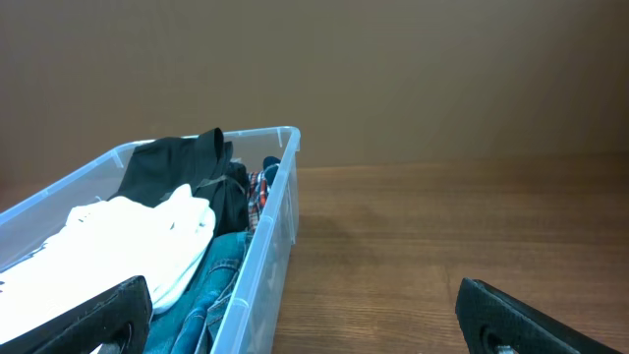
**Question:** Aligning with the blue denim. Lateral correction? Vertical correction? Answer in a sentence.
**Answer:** It needs 8.7cm left and 10.7cm down.

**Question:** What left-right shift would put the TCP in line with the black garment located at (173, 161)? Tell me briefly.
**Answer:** Looks like 18.3cm left.

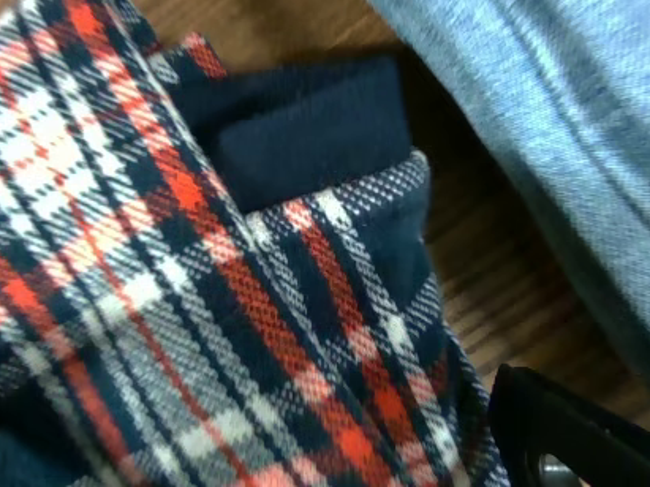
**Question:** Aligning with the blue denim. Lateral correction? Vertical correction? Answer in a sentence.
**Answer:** It needs 4.7cm right and 6.4cm up.

